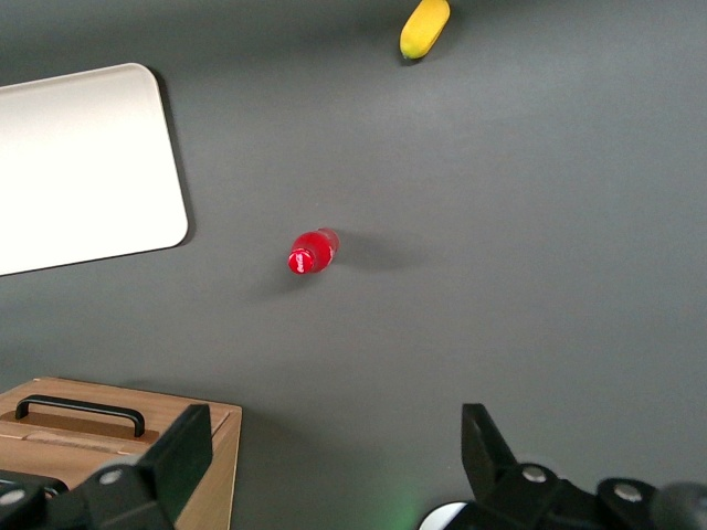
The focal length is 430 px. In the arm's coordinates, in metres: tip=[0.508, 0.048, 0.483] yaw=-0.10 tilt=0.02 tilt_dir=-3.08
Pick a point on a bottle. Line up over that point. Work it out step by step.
Bottle: pixel (315, 247)
Spot straight below the gripper: (360, 258)
Error right in the image ~ -0.051 m
Error up in the image ~ 0.029 m
Image right, in the arm's axes = (cos(yaw), sin(yaw)) = (cos(-0.10), sin(-0.10)) = (0.995, -0.100)
Image up, in the arm's axes = (-sin(yaw), cos(yaw)) = (0.100, 0.995)
Move = error right * image right + error up * image up = -0.051 * (0.995, -0.100) + 0.029 * (0.100, 0.995) = (-0.048, 0.034) m
New position = tip + move = (0.508, 0.048) + (-0.048, 0.034) = (0.460, 0.082) m
Distance to move = sqrt((-0.048)**2 + 0.034**2) = 0.059 m
Lined up before the move (within 0.02 m)? 0.059 >= 0.02, so no
